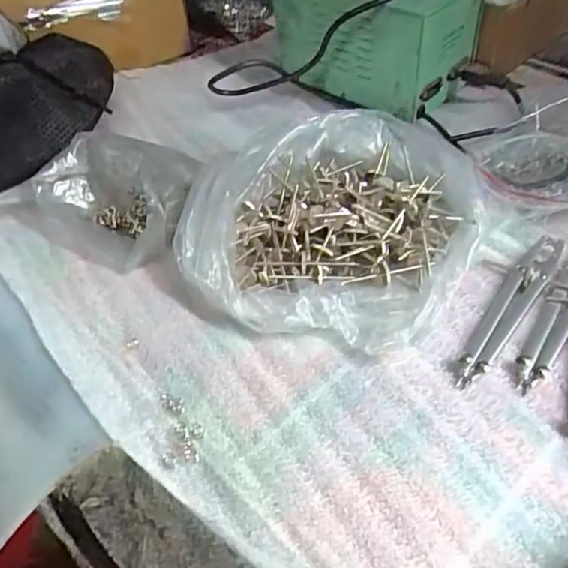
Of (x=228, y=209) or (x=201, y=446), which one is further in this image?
(x=228, y=209)

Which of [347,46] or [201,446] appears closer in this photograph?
[201,446]

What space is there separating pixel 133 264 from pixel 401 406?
0.200 m

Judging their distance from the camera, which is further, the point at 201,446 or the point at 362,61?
the point at 362,61

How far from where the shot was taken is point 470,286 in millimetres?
360

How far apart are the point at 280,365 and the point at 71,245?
0.189 m

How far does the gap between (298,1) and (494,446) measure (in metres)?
0.377

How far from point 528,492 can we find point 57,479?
229 mm

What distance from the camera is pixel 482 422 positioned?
29.5 centimetres

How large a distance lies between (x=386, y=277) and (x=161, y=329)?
0.140 metres

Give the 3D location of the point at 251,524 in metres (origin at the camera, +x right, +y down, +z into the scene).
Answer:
(-0.015, 0.112, 0.268)

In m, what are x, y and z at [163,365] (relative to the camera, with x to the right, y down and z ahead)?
(-0.069, 0.047, 0.331)

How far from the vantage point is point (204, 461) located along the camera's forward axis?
0.290 m

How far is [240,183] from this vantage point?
39.2 centimetres

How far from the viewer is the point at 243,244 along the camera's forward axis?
370mm

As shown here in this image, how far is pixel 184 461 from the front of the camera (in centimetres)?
29.1

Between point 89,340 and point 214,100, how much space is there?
10.42 inches

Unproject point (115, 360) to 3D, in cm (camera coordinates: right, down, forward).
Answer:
(-9.8, 4.5, 33.5)

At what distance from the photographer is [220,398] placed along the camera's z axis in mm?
311

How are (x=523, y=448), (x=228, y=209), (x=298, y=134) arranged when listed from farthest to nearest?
(x=298, y=134) > (x=228, y=209) > (x=523, y=448)

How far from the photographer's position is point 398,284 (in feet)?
1.127

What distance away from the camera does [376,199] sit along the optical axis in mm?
372

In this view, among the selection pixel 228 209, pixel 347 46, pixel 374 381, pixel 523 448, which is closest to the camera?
pixel 523 448
